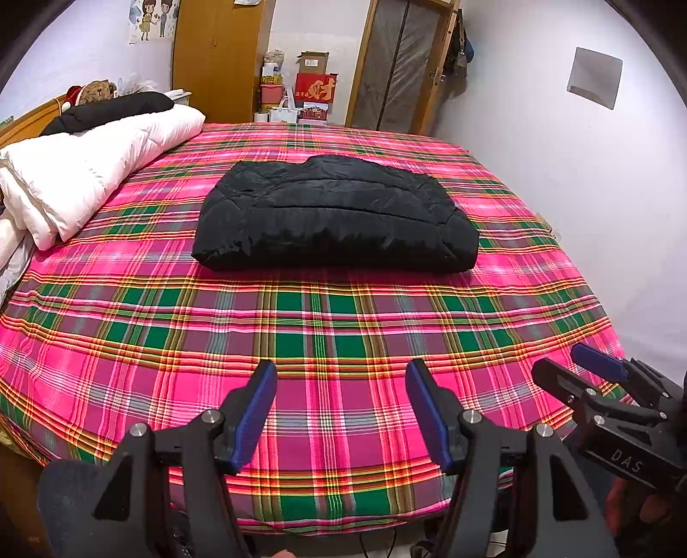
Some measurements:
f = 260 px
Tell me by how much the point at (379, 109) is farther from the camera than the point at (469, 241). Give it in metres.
2.145 m

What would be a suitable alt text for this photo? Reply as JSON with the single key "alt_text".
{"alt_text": "A folded black padded item on a bed with a bright pink and green plaid cover"}

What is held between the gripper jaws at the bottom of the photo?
Nothing, they are empty

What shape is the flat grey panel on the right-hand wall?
It is four-sided and roughly square.

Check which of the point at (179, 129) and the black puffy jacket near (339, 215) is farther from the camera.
the point at (179, 129)

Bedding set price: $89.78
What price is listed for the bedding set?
$89.78

